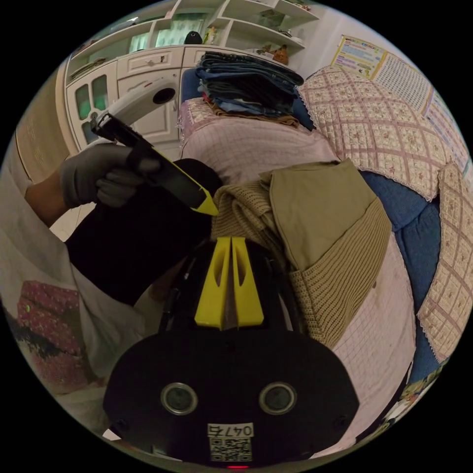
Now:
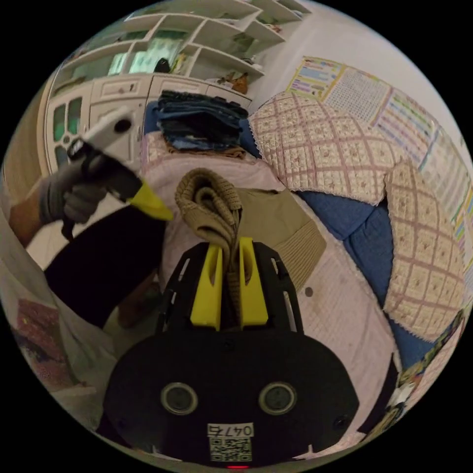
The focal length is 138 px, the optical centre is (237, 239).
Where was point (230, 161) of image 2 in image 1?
[286, 128]
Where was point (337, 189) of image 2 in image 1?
[397, 175]
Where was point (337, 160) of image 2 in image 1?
[396, 144]
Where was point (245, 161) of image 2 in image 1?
[299, 130]
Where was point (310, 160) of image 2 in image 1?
[370, 138]
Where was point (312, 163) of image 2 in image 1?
[372, 142]
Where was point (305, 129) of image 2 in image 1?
[362, 106]
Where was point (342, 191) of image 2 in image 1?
[401, 179]
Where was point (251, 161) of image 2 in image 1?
[305, 131]
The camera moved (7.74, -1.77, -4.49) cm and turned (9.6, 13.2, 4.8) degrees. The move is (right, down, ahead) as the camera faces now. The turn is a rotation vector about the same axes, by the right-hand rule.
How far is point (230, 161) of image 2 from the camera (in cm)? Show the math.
Same point in image 1: (286, 128)
Lens distortion: too large to triangulate
Estimated depth ≈ 52.0 cm
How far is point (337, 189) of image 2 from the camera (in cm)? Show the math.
Same point in image 1: (397, 175)
Lens distortion: too large to triangulate
Estimated depth ≈ 45.9 cm
